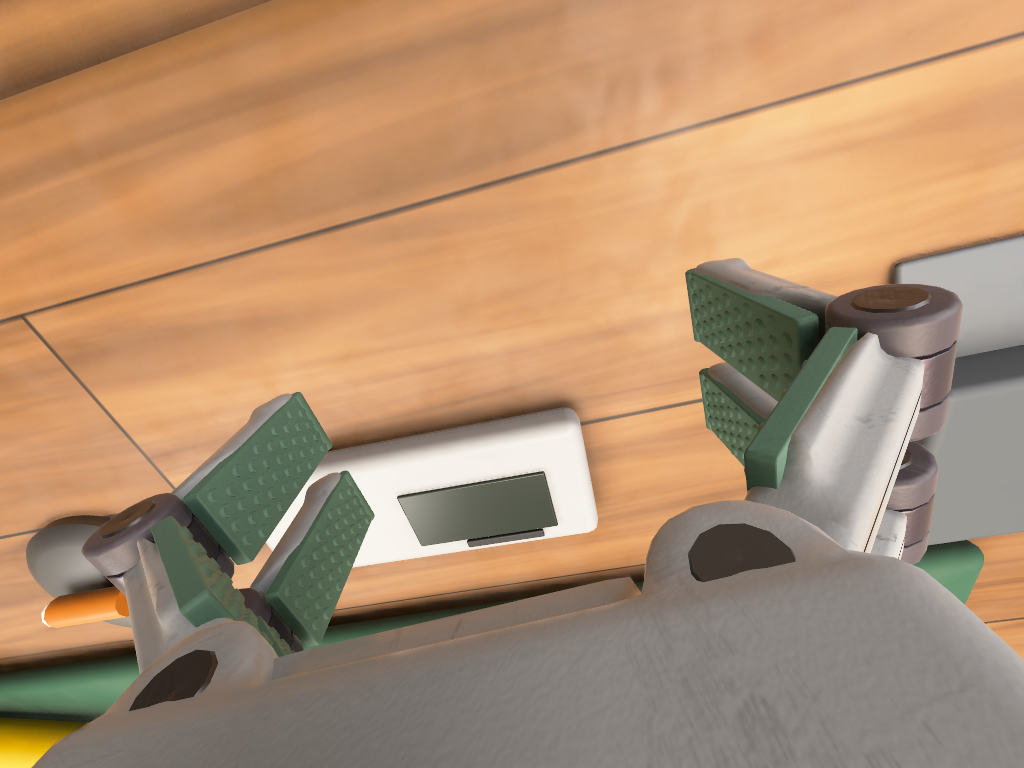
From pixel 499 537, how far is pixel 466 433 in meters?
0.076

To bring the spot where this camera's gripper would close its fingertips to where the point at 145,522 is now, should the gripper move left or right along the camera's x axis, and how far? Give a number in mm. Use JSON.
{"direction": "left", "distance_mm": 67}

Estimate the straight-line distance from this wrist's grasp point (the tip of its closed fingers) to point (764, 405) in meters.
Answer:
0.067

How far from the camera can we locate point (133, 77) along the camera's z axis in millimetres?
173

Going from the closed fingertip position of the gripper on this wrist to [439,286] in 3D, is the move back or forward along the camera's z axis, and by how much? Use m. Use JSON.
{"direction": "forward", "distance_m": 0.085}

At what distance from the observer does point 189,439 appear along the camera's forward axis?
0.872 feet

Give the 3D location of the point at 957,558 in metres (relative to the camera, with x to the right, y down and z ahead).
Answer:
(0.292, 0.114, 0.278)

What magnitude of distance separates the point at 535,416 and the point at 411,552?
129 millimetres

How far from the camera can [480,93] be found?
173 millimetres

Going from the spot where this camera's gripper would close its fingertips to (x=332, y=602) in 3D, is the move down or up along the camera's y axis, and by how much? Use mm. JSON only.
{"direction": "down", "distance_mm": 51}

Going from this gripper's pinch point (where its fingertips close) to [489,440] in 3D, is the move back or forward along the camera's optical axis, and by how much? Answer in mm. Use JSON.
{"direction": "forward", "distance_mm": 108}

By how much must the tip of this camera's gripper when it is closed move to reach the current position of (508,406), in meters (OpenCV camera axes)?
(-0.001, 0.006, 0.121)

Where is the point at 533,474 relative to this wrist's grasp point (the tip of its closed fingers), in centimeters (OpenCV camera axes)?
(1.3, 4.4, 11.4)

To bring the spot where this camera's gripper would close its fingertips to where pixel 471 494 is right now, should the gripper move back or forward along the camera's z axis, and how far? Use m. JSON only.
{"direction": "forward", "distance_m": 0.121}

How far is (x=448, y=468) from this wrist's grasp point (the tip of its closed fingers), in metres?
0.127

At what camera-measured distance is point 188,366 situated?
0.239m

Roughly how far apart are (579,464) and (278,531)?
0.197 metres

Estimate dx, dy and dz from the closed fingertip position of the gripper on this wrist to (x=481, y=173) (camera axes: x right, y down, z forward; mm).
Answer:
(-13, -101, 59)

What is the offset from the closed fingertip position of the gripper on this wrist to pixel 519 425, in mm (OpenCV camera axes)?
(5, 16, 109)

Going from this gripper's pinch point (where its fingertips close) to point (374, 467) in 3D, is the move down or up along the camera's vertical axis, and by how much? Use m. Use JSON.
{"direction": "down", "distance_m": 0.041}
